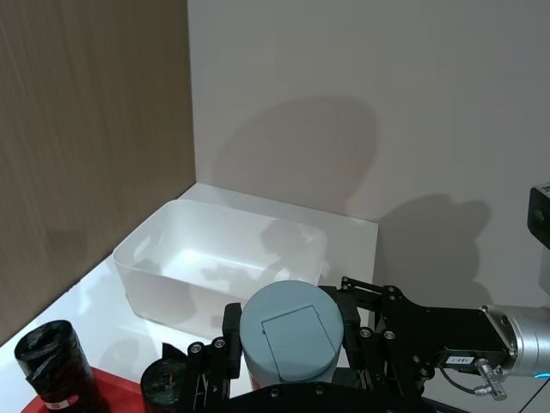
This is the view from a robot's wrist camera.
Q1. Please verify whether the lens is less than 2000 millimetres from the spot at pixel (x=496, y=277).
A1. yes

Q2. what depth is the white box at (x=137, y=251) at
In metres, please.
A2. 0.551 metres, roughly.

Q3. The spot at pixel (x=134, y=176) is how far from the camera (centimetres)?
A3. I'd say 67.9 centimetres.

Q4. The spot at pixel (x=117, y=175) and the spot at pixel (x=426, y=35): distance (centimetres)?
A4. ~62.7 centimetres

